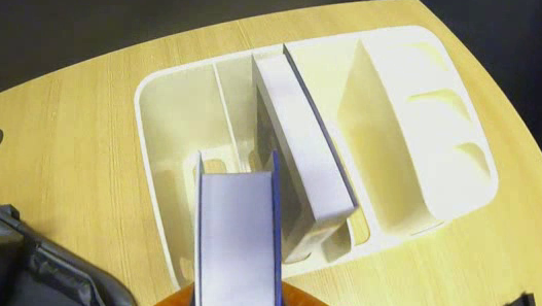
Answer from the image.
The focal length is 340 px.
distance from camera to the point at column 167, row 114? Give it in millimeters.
353 mm or so.
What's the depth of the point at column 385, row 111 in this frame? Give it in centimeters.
About 33.7 cm.
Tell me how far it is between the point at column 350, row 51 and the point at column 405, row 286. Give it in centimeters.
Roughly 33.5 cm.
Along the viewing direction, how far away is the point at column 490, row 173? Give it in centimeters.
That's 28.9 cm.
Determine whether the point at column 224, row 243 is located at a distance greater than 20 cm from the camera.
no
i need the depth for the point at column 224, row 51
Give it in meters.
I'd estimate 0.577 m.
